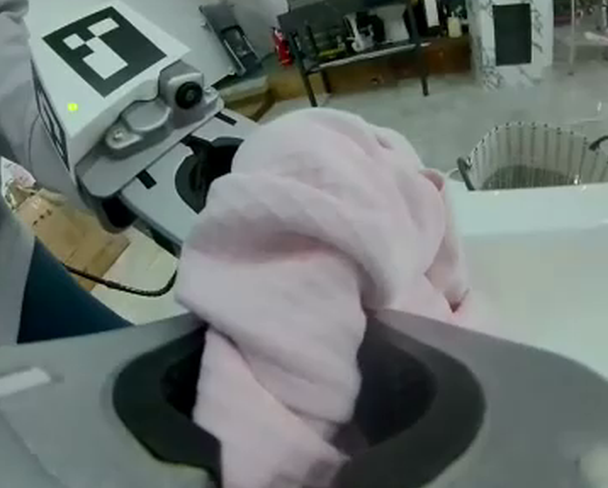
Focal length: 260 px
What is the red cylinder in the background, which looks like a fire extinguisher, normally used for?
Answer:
A fire extinguisher is normally used for putting out small fires.
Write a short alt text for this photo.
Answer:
Gripper holding a crumpled pink cloth
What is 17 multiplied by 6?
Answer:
17 multiplied by 6 is 102.
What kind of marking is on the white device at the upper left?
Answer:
It has a black and white square marker, like a fiducial tag.
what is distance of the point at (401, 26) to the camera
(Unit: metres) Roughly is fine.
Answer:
1.7 meters
